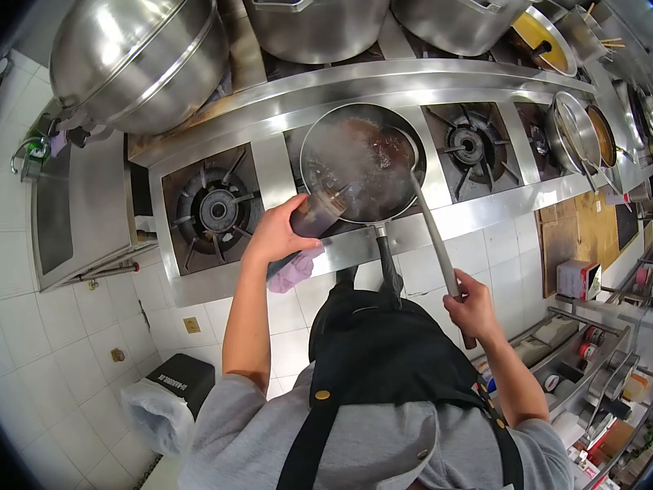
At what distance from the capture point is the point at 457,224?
2.149ft

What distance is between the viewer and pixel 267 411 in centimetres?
22.2

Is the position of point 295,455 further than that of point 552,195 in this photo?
No

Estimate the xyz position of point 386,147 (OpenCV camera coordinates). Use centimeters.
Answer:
(14.3, -23.5, 56.2)

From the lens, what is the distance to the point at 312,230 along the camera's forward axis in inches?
17.06

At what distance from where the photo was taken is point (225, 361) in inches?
13.95

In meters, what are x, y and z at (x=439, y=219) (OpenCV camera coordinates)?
(0.313, -0.070, 0.651)

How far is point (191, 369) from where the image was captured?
4.145 ft

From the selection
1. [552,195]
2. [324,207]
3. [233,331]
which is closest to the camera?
[233,331]

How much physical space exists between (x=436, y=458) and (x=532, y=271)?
1.821m

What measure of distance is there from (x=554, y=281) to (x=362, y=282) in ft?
5.130

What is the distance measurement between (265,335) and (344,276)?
0.974 meters

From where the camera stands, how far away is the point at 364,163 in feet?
1.858

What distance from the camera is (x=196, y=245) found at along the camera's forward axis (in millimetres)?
631

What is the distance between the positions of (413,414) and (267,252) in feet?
0.993

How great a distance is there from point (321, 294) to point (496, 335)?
1.063 meters

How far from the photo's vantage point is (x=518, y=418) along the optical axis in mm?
251

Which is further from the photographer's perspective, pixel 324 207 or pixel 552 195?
pixel 552 195

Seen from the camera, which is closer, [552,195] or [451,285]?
[451,285]

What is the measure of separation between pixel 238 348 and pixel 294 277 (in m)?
0.272

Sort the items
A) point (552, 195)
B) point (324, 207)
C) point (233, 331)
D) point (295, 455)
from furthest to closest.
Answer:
point (552, 195) > point (324, 207) > point (233, 331) > point (295, 455)

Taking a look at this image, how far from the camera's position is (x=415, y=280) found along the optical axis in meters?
1.396

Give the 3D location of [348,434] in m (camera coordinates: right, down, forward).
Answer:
(0.017, 0.167, 0.176)
